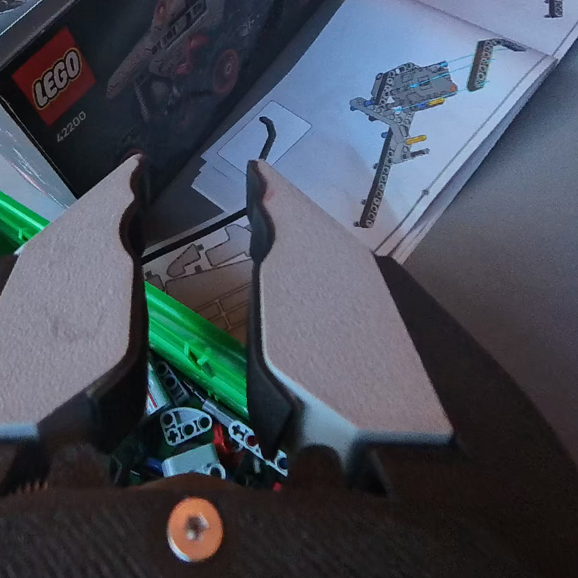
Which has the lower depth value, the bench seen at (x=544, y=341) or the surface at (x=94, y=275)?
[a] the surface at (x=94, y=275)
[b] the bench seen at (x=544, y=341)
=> [a]
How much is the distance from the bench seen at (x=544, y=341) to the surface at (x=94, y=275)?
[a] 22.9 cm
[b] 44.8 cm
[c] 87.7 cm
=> [a]
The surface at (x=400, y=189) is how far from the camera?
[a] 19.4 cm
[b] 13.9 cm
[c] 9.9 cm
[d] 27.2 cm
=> [d]
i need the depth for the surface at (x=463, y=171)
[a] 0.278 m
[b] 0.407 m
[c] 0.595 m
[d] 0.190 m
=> [a]
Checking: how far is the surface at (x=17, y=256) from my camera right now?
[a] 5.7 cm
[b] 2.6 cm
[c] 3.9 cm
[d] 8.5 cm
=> [d]
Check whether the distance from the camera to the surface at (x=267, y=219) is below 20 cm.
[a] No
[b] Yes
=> [b]
